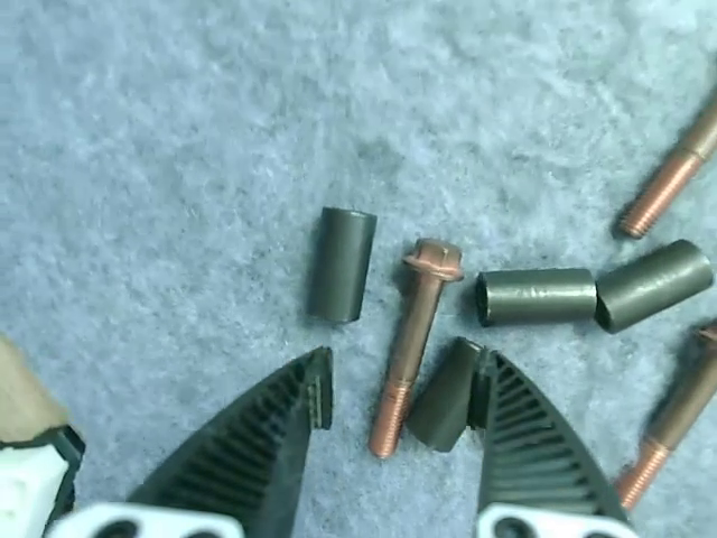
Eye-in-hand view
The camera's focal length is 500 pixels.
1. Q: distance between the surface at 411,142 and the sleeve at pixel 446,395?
82 millimetres
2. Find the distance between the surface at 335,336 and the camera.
172 millimetres
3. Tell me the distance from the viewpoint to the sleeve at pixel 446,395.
161 millimetres
